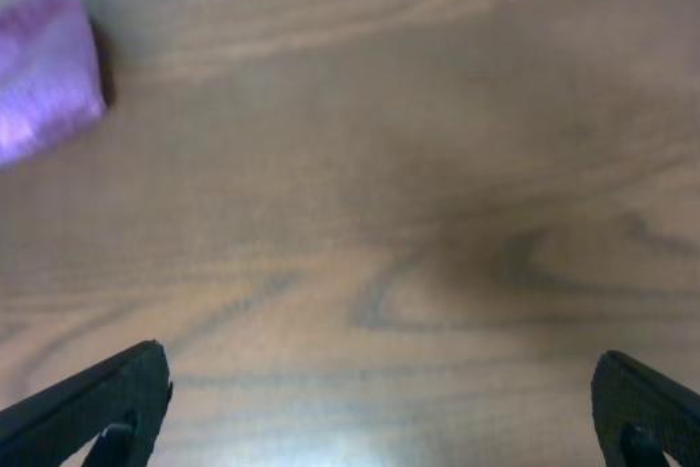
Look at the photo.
Operator question: is the purple cloth at x=26, y=96 to the gripper's left in this view?
Yes.
Operator here: in the gripper camera, should I jog up or down to aim at the purple cloth at x=26, y=96?
Up from the camera's view.
